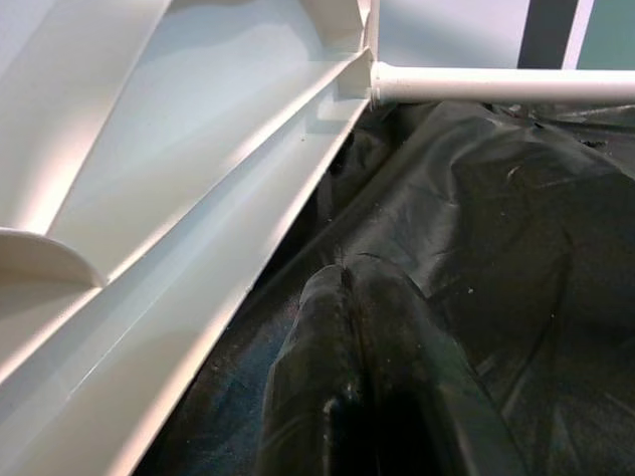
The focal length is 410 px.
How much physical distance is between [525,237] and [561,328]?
7.5cm

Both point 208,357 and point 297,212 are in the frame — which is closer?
point 208,357

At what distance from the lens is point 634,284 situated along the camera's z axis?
8.80 inches

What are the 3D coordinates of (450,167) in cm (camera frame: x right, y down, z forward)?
(11.7, -6.2, 35.3)

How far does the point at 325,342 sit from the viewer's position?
6.4 centimetres

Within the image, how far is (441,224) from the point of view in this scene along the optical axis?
298 mm

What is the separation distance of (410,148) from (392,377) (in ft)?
1.177

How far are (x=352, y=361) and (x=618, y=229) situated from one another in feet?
0.898

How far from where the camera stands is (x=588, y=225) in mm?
265

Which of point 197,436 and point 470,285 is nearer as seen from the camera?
point 197,436

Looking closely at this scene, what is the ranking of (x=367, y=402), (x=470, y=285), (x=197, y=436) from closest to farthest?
1. (x=367, y=402)
2. (x=197, y=436)
3. (x=470, y=285)

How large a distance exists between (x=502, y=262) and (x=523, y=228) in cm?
3.8

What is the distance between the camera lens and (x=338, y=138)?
0.425m

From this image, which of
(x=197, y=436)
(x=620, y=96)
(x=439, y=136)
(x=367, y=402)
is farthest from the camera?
(x=620, y=96)

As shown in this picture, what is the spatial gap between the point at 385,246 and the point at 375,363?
229 millimetres

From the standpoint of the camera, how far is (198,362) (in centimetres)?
20.1

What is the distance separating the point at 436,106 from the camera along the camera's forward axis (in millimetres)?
494

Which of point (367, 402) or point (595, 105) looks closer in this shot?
point (367, 402)

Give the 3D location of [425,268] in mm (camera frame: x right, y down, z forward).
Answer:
(71, 20, 267)

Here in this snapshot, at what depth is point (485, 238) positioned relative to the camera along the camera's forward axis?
0.279 m

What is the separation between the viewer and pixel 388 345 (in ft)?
0.200

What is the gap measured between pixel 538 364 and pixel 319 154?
0.856ft

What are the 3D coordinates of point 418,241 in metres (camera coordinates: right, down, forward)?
(0.072, 0.002, 0.287)
